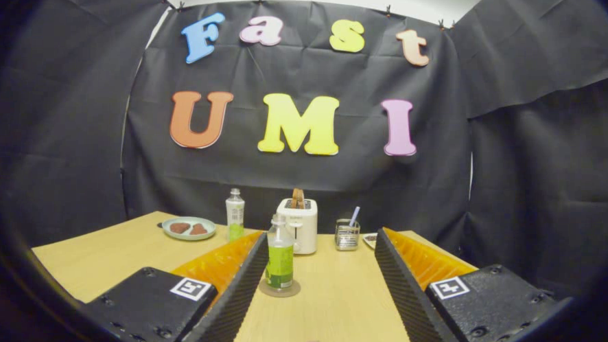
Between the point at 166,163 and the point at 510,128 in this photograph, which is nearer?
the point at 510,128

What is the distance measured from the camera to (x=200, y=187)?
2.987 feet

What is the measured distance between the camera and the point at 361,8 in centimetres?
93.0

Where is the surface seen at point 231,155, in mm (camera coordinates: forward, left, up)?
(925, 315, 70)

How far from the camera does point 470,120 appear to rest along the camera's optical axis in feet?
2.884

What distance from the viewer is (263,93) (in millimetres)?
939

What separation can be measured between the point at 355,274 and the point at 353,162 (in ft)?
1.843

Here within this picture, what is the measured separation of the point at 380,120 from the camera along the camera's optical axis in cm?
93.7

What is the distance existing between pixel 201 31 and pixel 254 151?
0.884 meters

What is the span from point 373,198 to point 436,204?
0.333 m

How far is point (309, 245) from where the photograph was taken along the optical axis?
638mm

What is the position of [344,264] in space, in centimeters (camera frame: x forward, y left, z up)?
(57.3, -10.6, -31.1)

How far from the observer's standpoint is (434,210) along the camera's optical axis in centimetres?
92.5

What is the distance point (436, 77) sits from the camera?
912 mm

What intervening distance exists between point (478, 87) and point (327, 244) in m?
1.101

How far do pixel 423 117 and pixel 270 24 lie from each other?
0.977 m

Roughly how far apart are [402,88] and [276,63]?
64.0 centimetres

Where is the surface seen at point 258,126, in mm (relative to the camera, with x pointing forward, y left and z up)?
(938, 202, 217)

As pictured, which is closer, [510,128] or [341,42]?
[510,128]

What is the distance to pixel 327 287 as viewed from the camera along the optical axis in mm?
448

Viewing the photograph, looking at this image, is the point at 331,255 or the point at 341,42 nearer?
the point at 331,255
